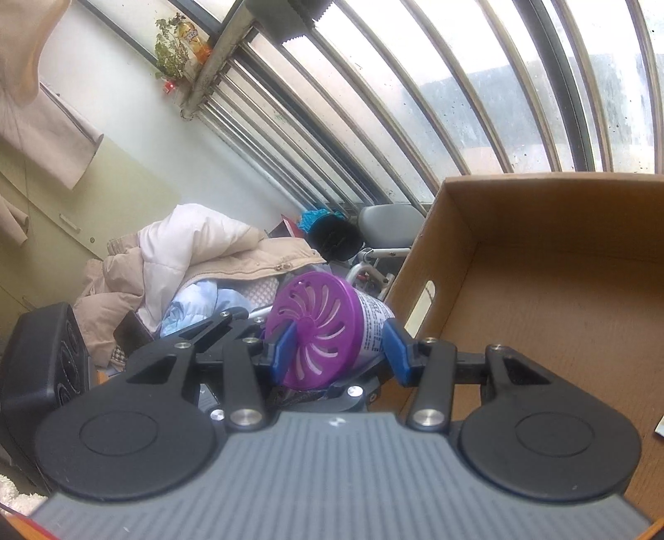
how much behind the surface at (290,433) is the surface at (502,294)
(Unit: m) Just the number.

0.28

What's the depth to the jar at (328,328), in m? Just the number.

0.13

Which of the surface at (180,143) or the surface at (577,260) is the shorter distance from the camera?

surface at (577,260)

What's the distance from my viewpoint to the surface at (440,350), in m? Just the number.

0.09

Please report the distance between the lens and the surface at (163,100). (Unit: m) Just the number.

1.34

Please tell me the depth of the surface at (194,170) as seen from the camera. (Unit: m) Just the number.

1.51

